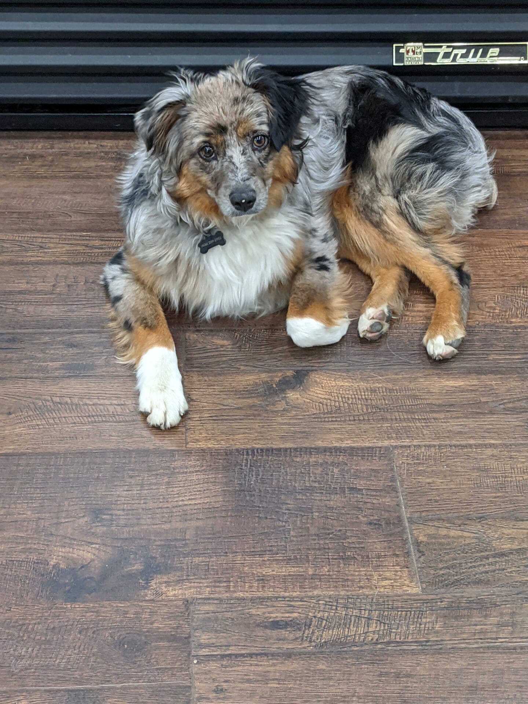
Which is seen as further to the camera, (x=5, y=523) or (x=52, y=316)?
(x=52, y=316)

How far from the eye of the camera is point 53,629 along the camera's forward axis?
6.97 feet

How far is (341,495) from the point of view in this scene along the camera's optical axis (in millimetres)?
2441

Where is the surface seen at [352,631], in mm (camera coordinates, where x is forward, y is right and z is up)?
(2133, 280, -887)

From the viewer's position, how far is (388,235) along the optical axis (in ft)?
10.2

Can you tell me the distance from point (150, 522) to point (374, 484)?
824 millimetres

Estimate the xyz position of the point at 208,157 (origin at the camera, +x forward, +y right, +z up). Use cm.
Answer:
(261, -22, 75)

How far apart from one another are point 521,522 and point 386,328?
3.19 ft

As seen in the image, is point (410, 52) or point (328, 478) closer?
point (328, 478)

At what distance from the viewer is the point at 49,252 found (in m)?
3.25

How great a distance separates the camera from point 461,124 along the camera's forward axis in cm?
333

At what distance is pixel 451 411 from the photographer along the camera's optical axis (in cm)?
269

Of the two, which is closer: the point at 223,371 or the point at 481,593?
the point at 481,593

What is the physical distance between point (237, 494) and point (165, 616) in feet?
1.60

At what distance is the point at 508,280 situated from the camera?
3152mm

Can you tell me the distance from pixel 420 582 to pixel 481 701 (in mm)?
384

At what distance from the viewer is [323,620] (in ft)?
7.07

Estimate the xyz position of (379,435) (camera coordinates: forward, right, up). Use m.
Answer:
(2.61, 0.45, -0.32)

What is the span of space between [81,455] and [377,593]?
1182mm

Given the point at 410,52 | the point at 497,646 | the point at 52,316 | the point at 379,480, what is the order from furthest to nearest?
1. the point at 410,52
2. the point at 52,316
3. the point at 379,480
4. the point at 497,646

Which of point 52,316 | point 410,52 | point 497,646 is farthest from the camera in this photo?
point 410,52

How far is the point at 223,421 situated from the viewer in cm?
265

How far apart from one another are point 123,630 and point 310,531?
2.28 feet
